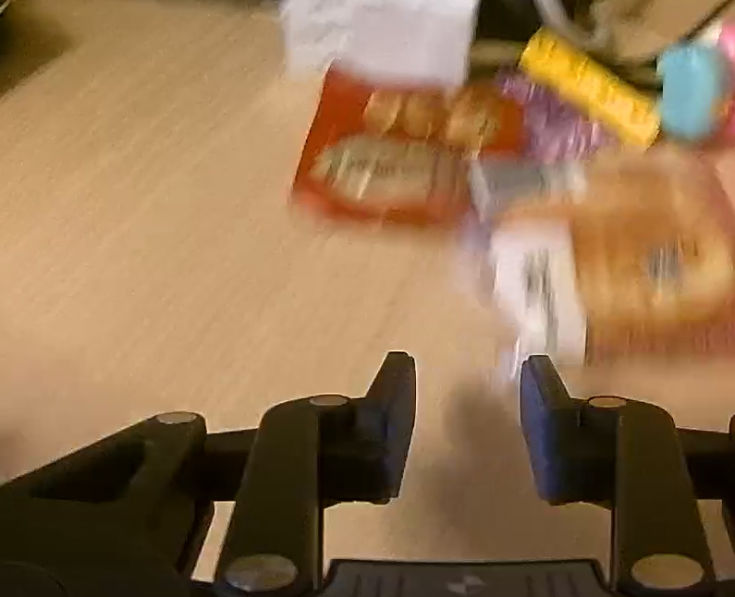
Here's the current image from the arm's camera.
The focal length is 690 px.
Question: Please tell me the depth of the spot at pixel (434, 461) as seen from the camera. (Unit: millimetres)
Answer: approximately 202 mm

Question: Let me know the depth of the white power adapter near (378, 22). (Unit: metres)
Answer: approximately 0.259 m

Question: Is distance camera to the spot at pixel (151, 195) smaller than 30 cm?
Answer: yes

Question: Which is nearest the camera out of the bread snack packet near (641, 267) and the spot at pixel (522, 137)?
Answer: the bread snack packet near (641, 267)

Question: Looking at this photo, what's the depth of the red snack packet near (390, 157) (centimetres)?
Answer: approximately 24.4 cm

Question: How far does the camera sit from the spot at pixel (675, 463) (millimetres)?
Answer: approximately 77 mm

